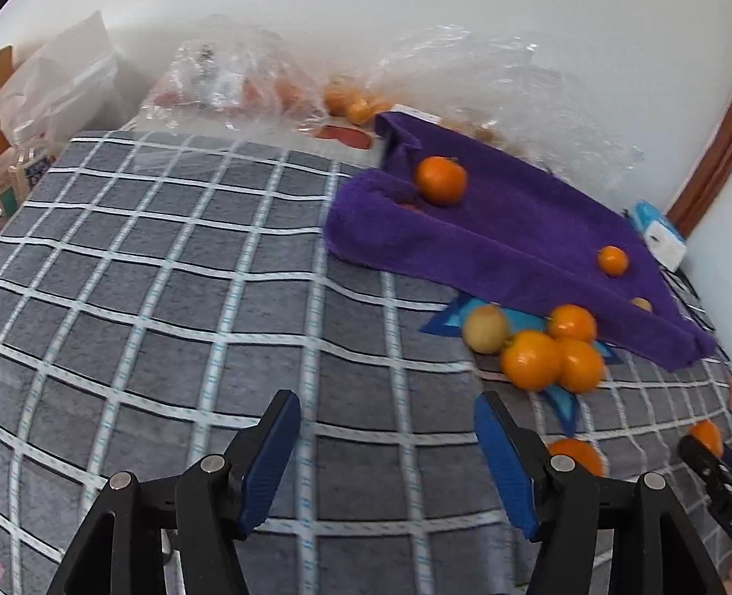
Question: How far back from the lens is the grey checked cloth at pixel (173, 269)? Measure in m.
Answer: The camera is 0.16 metres from the grey checked cloth at pixel (173, 269).

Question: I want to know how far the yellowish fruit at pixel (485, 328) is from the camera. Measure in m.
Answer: The camera is 0.17 metres from the yellowish fruit at pixel (485, 328).

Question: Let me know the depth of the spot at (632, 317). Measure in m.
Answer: Depth: 0.20 metres.

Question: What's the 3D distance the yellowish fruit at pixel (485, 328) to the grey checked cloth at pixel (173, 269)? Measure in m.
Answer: Just about 0.17 metres.

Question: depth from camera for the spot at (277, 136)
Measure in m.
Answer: Close to 0.26 metres.

